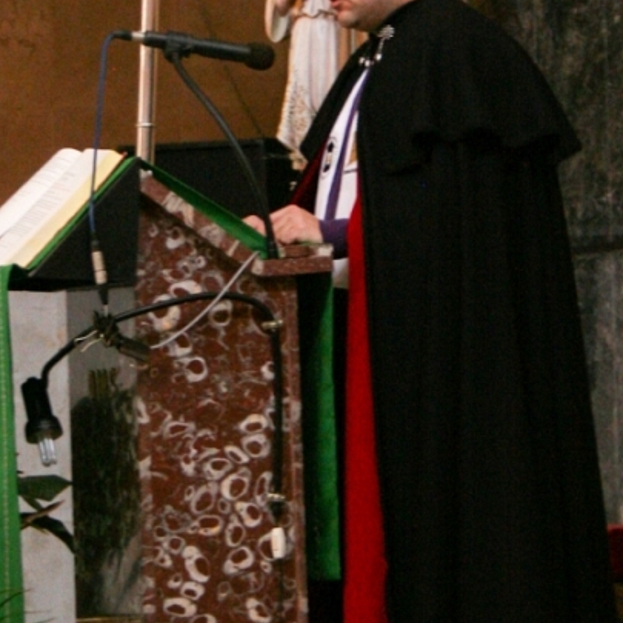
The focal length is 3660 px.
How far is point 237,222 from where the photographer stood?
19.5 ft

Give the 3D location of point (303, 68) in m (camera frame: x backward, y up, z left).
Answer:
(-14.35, 0.95, 0.03)

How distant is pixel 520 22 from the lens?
13.2 m

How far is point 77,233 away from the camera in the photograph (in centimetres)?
574

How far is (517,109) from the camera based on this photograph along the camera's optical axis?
688cm

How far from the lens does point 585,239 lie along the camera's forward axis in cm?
1230

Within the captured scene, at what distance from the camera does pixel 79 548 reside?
263 inches

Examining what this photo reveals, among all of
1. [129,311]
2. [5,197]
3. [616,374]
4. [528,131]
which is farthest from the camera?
[5,197]

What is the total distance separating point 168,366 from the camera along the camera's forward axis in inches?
229

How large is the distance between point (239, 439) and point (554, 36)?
704 centimetres

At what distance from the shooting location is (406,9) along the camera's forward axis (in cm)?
735

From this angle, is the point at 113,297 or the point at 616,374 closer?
the point at 113,297

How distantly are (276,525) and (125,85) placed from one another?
10404 mm

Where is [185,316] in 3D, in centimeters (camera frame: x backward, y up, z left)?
(-584, -1, 20)

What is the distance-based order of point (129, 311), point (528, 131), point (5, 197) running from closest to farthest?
point (129, 311) → point (528, 131) → point (5, 197)

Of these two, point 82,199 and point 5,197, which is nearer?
point 82,199

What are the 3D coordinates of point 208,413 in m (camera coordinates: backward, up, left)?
(-5.85, -0.16, 0.17)

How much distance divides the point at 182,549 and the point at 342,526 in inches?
29.1

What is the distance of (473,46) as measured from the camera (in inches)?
279

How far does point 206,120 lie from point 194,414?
10.7m

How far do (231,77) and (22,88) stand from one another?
1012mm

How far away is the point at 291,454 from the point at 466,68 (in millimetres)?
1298
